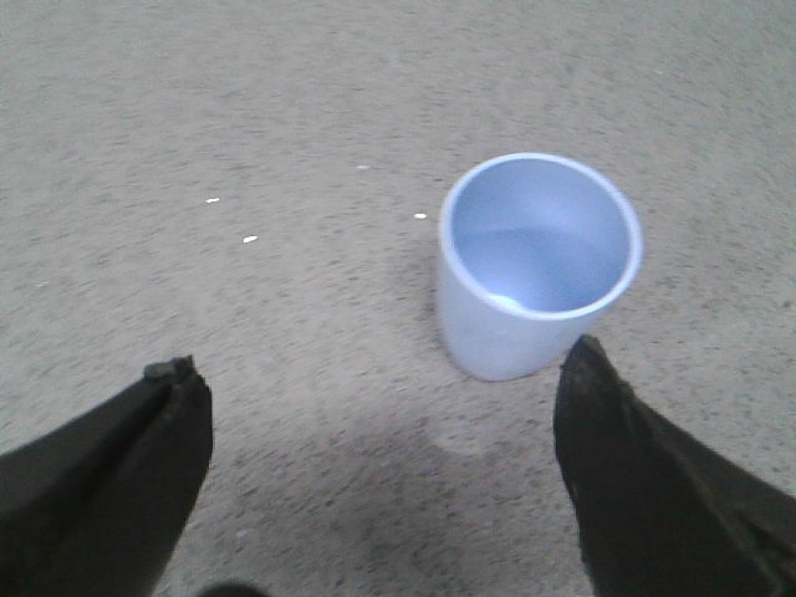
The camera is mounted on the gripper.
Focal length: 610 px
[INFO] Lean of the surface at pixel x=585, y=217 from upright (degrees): 7
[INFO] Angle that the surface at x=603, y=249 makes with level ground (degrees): 85
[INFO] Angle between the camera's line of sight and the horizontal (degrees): 62
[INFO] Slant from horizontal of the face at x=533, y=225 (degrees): 90
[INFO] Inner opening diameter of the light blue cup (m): 0.073
